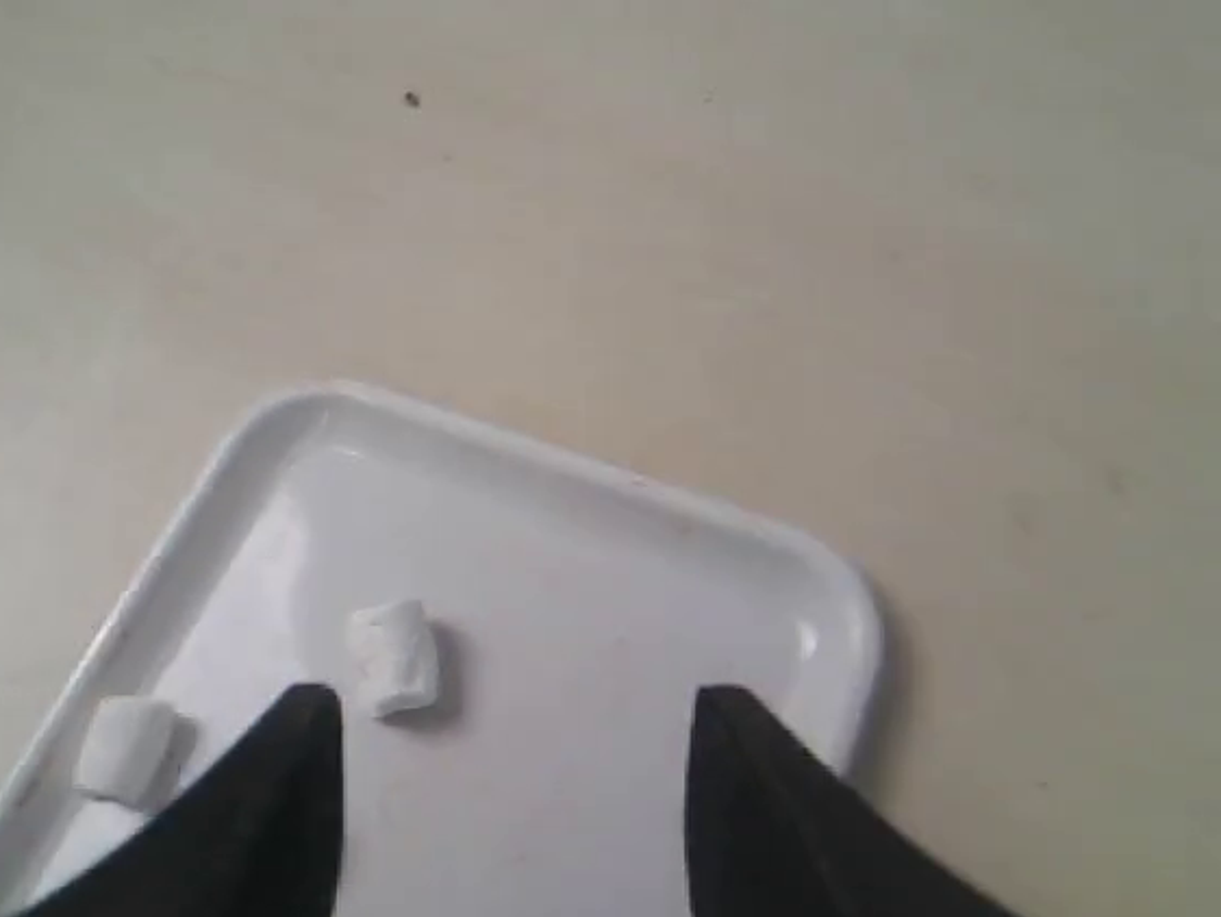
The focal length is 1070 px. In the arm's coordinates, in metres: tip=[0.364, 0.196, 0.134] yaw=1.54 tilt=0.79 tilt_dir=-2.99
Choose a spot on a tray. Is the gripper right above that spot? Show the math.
Tray: at (513, 907)
Spot straight below the gripper: (617, 864)
Error right in the picture ≈ -0.026 m
Error up in the picture ≈ -0.010 m
Picture right, in the arm's axes = (cos(yaw), sin(yaw)) = (cos(1.54), sin(1.54)) = (0.031, 1.000)
Picture up, in the arm's axes = (-sin(yaw), cos(yaw)) = (-1.000, 0.031)
Move = error right · picture right + error up · picture up = -0.026 · (0.031, 1.000) + (-0.010) · (-1.000, 0.031) = (0.009, -0.026) m
New position = tip + move = (0.364, 0.196) + (0.009, -0.026) = (0.373, 0.170) m
Length of the move = √(0.009² + (-0.026)²) = 0.028 m
Lined up (within 0.02 m)? 0.028 ≥ 0.02, so no
